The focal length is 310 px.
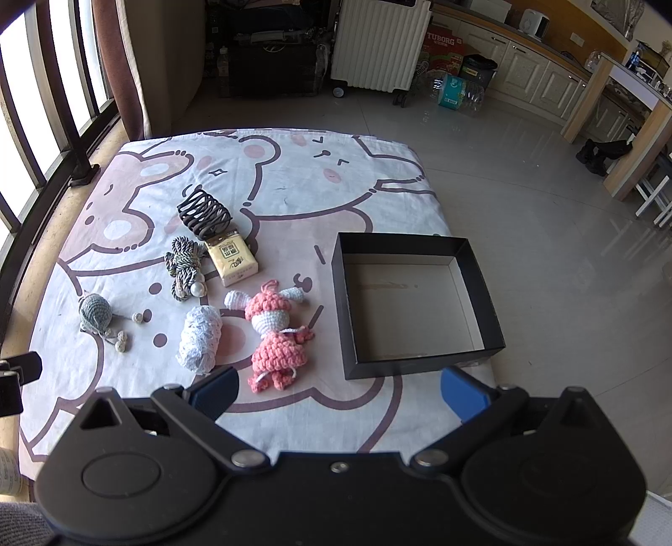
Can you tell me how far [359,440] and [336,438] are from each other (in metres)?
0.03

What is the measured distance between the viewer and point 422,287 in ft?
1.52

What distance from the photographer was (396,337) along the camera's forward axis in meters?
0.42

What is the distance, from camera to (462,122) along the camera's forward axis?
1227mm

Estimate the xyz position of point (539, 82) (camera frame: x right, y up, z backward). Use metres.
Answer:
(1.333, 1.412, -1.437)

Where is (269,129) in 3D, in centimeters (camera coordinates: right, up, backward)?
(-16.1, 36.1, -62.0)

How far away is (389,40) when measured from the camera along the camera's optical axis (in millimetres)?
938

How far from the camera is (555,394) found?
588 millimetres

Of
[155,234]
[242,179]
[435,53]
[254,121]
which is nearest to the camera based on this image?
[155,234]

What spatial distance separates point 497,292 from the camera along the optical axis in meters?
0.72

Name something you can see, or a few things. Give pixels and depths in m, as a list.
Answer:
- black box [415,304]: 0.449 m
- soft pink crochet doll [275,336]: 0.353 m

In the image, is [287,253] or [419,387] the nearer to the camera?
[419,387]

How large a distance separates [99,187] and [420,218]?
683 mm

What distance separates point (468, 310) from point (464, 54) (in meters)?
1.54

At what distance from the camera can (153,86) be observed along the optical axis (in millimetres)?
558

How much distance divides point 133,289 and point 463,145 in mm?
1217

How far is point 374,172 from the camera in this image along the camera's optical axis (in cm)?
60.2

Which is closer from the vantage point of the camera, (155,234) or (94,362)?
(94,362)
